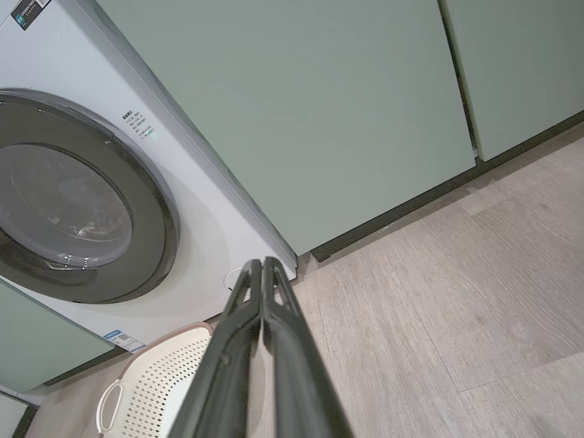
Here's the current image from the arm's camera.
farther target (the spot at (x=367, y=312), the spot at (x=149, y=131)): The spot at (x=367, y=312)
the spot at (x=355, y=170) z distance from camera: 62.0 cm
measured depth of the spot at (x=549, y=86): 57.6 cm
